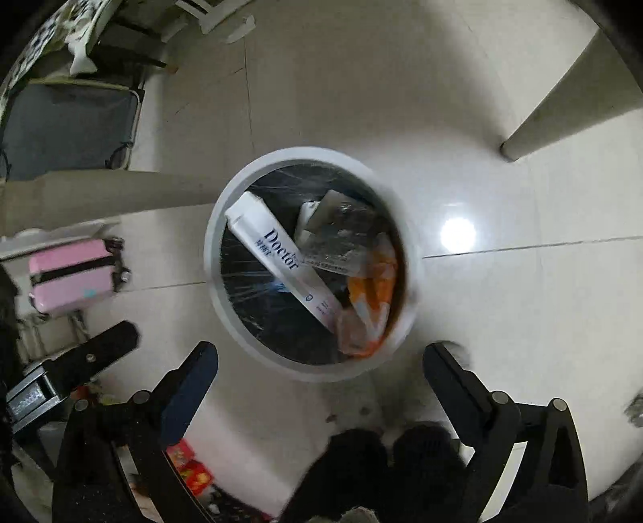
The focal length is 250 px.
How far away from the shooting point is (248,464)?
2.620 ft

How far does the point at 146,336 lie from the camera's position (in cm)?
86.4

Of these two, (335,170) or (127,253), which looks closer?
(335,170)

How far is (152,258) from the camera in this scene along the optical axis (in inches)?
28.94

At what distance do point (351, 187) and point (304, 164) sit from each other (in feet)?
0.177

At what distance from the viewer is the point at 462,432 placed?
0.207 ft

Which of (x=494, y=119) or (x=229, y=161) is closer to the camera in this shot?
(x=494, y=119)

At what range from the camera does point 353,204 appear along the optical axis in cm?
26.4

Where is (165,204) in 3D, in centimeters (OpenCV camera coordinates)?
(-23.7, -10.7, 31.9)

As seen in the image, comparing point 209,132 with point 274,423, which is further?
point 274,423

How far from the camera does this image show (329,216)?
0.274 m

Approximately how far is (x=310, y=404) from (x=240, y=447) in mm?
492

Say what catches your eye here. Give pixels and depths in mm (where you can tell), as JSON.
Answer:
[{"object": "floor", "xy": [502, 305], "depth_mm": 380}, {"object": "orange wrapper", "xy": [373, 297], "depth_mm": 217}, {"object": "bin", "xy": [237, 322], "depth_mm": 295}, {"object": "blister sheet", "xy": [333, 233], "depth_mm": 266}, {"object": "suitcase", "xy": [72, 274]}, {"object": "box", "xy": [281, 257], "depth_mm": 265}]

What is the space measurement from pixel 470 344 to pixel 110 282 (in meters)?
1.213

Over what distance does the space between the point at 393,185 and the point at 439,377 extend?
0.402 meters

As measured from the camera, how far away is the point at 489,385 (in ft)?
1.339

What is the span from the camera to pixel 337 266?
0.828ft

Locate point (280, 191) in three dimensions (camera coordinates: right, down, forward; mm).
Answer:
(-49, -106, 305)
